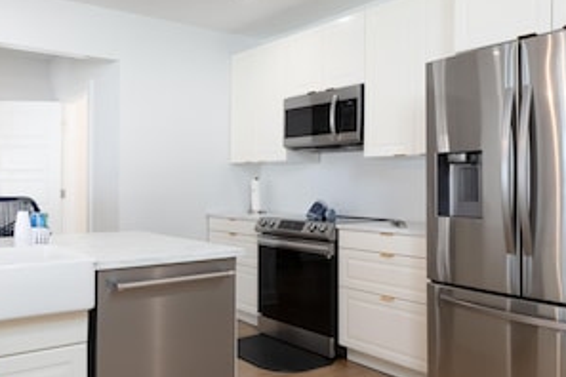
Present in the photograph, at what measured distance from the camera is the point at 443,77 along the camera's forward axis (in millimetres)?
2790

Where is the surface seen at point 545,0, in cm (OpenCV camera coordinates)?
(115, -85, 255)

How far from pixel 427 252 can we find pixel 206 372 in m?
1.37

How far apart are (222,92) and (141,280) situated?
3.26 m

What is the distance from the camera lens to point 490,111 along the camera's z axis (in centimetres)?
259

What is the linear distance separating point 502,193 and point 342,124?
1.52 metres

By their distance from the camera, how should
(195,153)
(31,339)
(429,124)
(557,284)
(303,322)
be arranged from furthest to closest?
(195,153) → (303,322) → (429,124) → (557,284) → (31,339)

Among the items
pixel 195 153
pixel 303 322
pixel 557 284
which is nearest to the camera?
pixel 557 284

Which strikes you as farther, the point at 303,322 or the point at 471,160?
the point at 303,322

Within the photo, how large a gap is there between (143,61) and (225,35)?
0.98 meters

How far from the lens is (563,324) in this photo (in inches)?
93.6

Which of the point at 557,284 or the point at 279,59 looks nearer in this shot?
the point at 557,284

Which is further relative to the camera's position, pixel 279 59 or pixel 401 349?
pixel 279 59

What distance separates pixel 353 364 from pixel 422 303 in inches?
30.4

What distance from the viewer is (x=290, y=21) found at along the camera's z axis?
15.5 feet

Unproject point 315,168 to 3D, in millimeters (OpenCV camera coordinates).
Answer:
(243, -177, 4638)

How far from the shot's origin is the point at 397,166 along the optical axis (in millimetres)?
3988

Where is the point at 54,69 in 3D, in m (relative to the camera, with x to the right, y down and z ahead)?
(-2.48, -1.28, 5.20)

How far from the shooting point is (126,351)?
1.87 meters

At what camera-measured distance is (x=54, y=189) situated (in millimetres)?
4802

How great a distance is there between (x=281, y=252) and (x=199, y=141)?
53.8 inches

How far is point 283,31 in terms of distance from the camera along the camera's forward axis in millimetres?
5023

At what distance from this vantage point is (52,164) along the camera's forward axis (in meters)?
4.80
